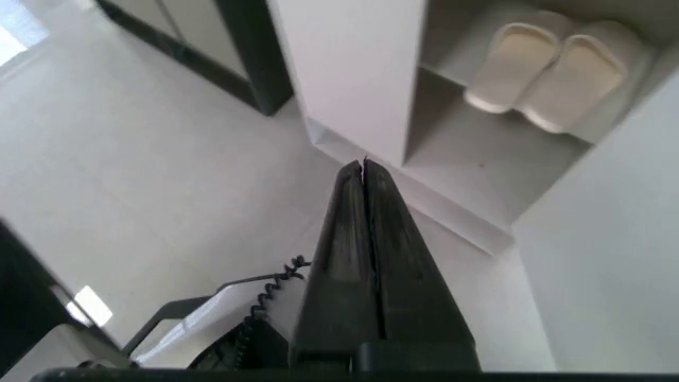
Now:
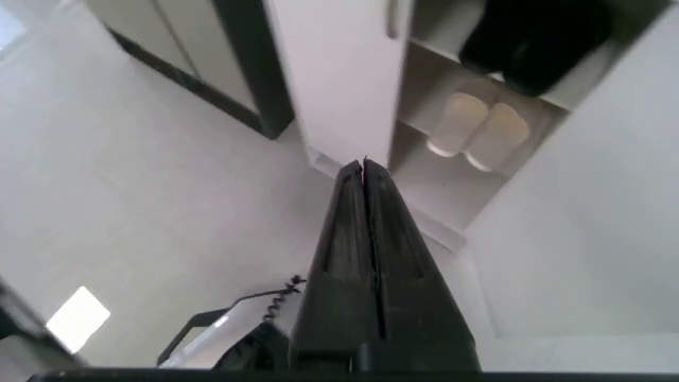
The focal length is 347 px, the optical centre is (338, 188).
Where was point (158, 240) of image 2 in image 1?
[129, 231]
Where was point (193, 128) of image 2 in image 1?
[180, 104]
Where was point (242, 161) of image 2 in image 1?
[233, 141]
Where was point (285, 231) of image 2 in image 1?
[279, 225]
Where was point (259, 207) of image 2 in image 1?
[249, 195]
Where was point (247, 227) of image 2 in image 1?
[234, 218]
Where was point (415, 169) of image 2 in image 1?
[446, 141]
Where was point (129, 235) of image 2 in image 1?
[97, 224]
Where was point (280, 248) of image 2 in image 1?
[272, 245]
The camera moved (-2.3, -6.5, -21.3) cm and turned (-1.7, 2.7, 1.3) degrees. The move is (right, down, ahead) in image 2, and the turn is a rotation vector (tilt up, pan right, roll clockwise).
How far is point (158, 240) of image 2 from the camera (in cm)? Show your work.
Same point in image 1: (129, 231)
Lens distortion: small
With the camera's turn undone = (129, 231) rotated by (1.7, -2.7, -1.3) degrees = (108, 227)
Disparity in x = 108 - 158 = -50 px
Pixels from centre = 108 - 338 = -230 px
Depth = (focal length * move right - pixels from centre * move ahead) / disparity = (347 * (-2.3) - (-230) * (-21.3)) / (-50) = (-798.1 - 4899) / (-50) = -5697.1 / (-50) = 113.9 cm
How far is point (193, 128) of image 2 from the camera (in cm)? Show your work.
Same point in image 1: (180, 104)
Lens distortion: small
With the camera's turn undone = (180, 104) rotated by (1.7, -2.7, -1.3) degrees = (156, 95)
Disparity in x = 156 - 193 = -37 px
Pixels from centre = 156 - 338 = -182 px
Depth = (focal length * move right - pixels from centre * move ahead) / disparity = (347 * (-2.3) - (-182) * (-21.3)) / (-37) = (-798.1 - 3876.6) / (-37) = -4674.7 / (-37) = 126.3 cm
